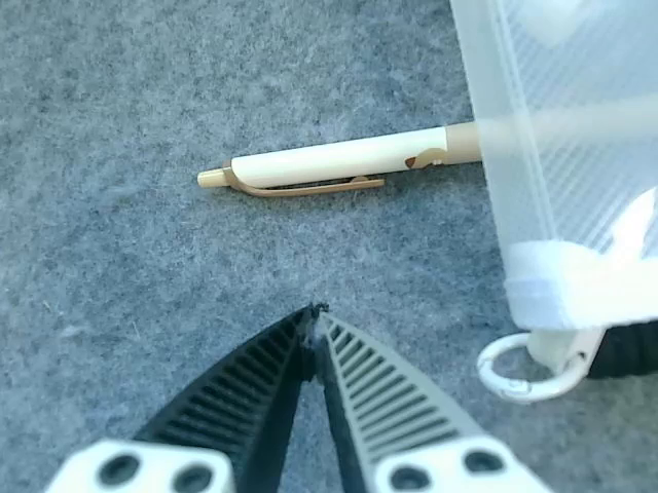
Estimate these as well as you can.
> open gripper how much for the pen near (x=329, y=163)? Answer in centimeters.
My estimate is 1.4 centimeters.
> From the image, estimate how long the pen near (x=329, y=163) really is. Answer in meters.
It's about 0.083 meters long.
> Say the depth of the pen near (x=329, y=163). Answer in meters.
I'd estimate 0.133 meters.
